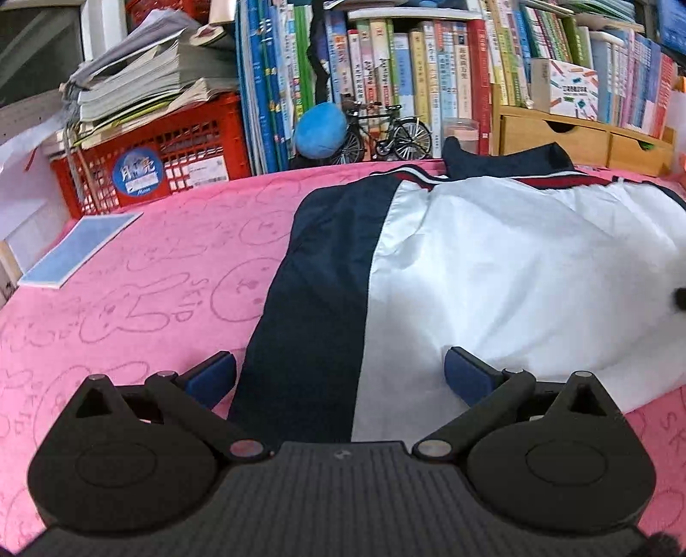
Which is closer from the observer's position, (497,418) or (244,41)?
(497,418)

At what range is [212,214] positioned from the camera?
1.132 feet

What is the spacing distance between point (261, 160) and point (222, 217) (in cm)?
12.0

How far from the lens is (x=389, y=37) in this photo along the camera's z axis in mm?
350

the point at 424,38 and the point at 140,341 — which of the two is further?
the point at 424,38

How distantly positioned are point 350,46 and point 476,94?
19.1cm

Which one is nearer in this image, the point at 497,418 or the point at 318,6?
the point at 497,418

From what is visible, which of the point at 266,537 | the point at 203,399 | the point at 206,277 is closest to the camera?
the point at 266,537

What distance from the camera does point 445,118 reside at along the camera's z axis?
0.42 metres

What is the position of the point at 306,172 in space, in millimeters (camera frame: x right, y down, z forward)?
(-46, -136, 394)

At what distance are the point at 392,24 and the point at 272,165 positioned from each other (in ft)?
0.92

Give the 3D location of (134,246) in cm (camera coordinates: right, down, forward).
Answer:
(-23.7, -3.7, 31.1)

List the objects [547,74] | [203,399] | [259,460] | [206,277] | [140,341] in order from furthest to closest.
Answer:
[547,74], [206,277], [140,341], [203,399], [259,460]

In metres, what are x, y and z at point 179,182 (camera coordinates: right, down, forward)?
(-0.234, -0.138, 0.405)

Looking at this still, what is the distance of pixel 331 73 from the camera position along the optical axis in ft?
1.22

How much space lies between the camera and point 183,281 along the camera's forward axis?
0.24 meters

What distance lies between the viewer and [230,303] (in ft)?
0.69

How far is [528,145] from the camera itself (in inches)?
15.51

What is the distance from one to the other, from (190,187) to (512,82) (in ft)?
1.75

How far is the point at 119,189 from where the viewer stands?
0.40 m

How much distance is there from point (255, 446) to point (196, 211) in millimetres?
364

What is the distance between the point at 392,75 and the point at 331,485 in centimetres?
47.1

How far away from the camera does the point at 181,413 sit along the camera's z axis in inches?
2.71
